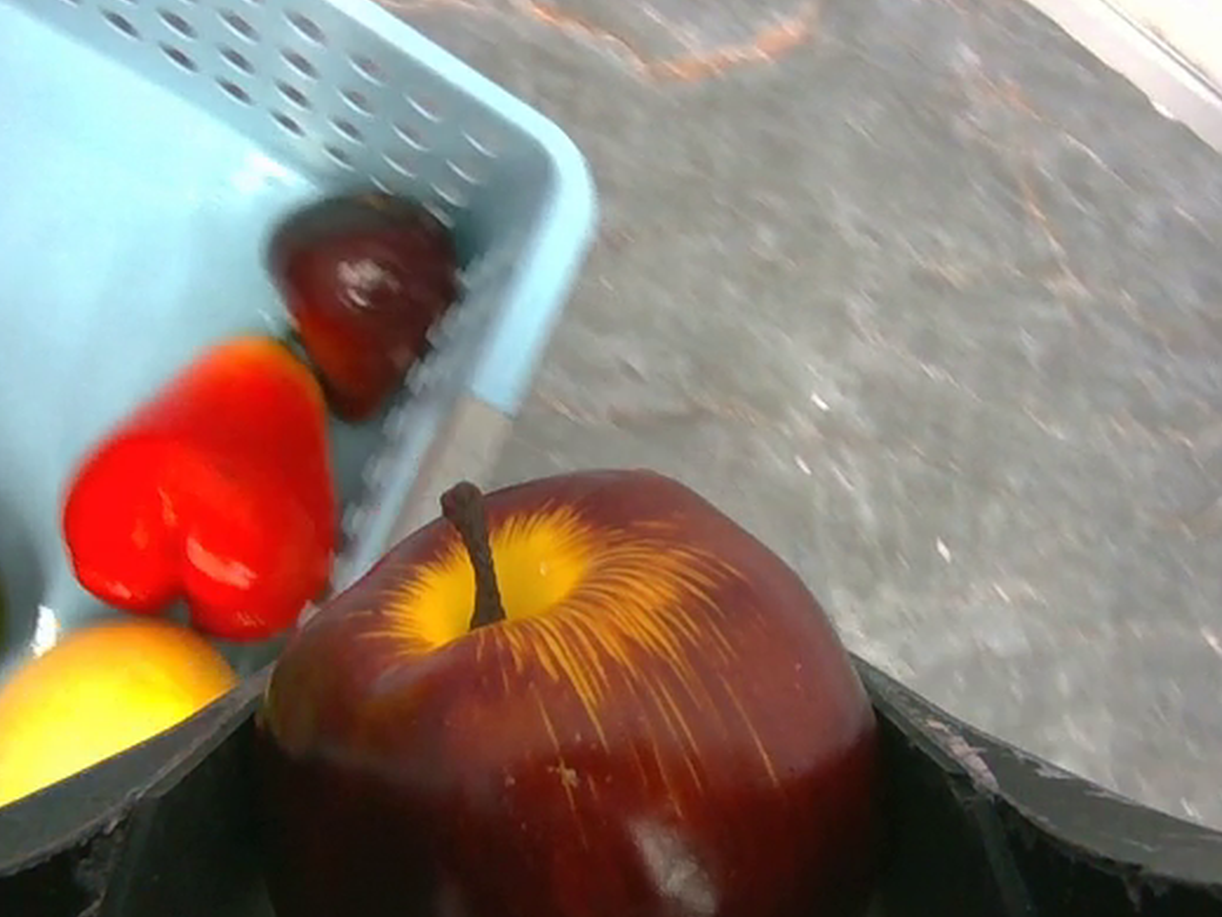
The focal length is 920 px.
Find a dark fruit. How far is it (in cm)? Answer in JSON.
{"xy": [363, 283], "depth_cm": 23.2}
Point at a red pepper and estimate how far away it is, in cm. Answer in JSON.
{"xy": [205, 494], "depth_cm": 20.5}
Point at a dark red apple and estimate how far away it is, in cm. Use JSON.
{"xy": [569, 812], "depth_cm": 8.0}
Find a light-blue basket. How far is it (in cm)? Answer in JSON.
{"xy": [499, 165], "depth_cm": 22.2}
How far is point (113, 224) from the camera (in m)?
0.247
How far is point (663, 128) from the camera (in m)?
0.311
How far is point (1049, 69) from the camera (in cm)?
37.5
